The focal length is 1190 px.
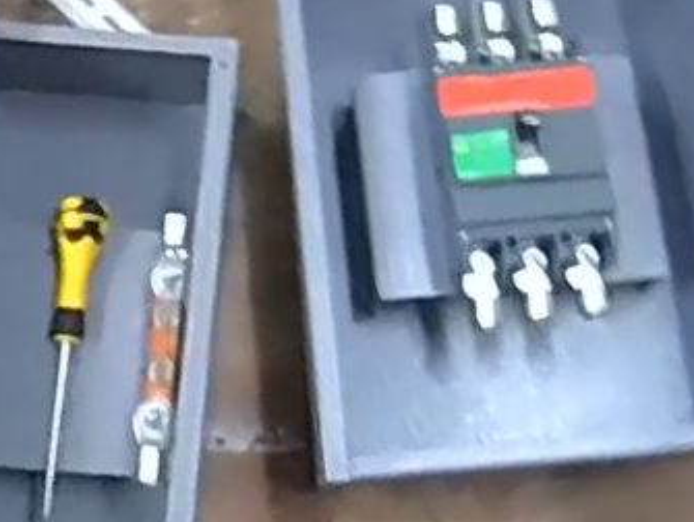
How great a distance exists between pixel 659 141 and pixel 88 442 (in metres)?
0.483

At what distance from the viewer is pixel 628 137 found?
34.64 inches

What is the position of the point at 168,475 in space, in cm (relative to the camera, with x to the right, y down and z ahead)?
(-10.9, 13.1, 73.1)

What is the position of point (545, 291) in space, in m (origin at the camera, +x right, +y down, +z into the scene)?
(0.129, 0.019, 0.790)

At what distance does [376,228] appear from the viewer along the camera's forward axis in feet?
2.712

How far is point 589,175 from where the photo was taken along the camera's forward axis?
786 millimetres

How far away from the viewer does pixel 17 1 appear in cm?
91.9

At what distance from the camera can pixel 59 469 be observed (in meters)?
0.766

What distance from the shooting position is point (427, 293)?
81.4 cm

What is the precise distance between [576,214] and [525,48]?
125 mm

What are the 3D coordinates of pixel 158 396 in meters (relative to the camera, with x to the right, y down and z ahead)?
(-0.118, 0.085, 0.746)

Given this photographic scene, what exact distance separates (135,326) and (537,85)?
311 mm

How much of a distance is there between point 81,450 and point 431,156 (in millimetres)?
312

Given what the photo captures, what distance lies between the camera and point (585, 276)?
794mm

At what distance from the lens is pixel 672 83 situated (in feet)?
3.048

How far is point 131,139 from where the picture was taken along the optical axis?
0.828 m
